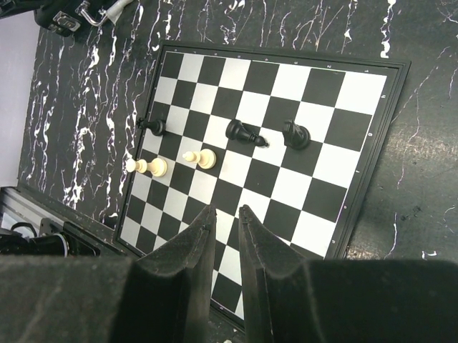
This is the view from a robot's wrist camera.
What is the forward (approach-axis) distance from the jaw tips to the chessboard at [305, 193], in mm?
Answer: 89
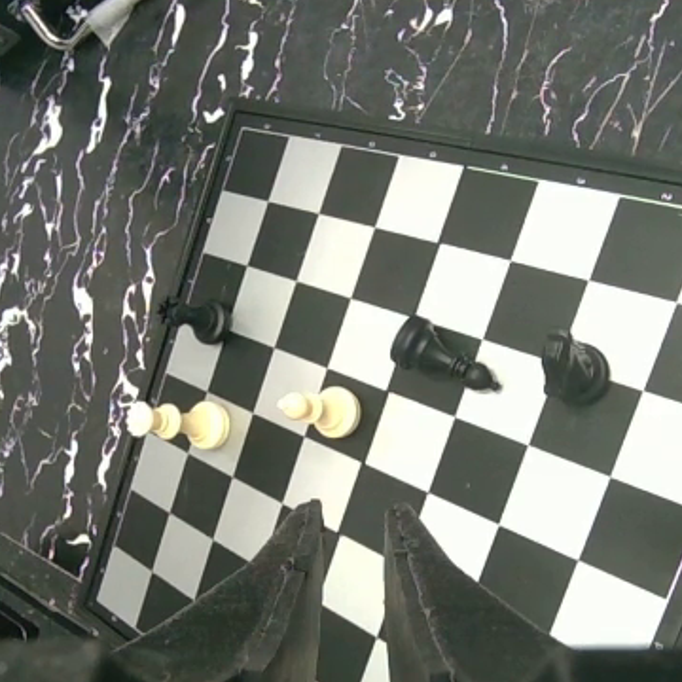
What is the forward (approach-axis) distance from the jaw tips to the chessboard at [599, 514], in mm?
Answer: 80
